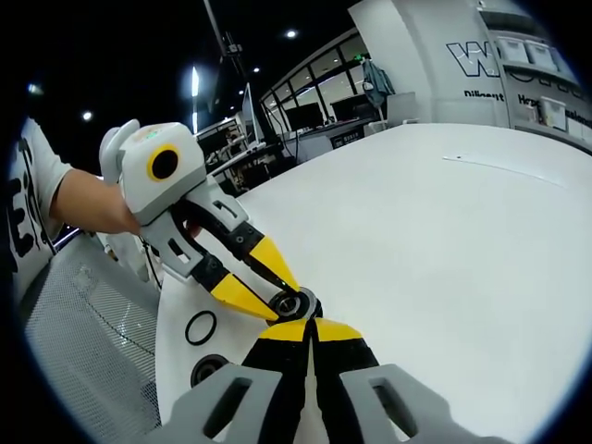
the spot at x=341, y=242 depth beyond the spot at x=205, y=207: 6.7 centimeters
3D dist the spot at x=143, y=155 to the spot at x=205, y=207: 6.9 centimeters
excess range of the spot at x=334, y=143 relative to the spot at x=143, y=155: 193.3 centimeters
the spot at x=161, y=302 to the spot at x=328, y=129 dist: 222.4 centimeters
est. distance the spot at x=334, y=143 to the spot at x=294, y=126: 79.5 centimeters
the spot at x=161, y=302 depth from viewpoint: 22.4 centimeters
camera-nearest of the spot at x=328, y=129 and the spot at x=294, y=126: The spot at x=328, y=129
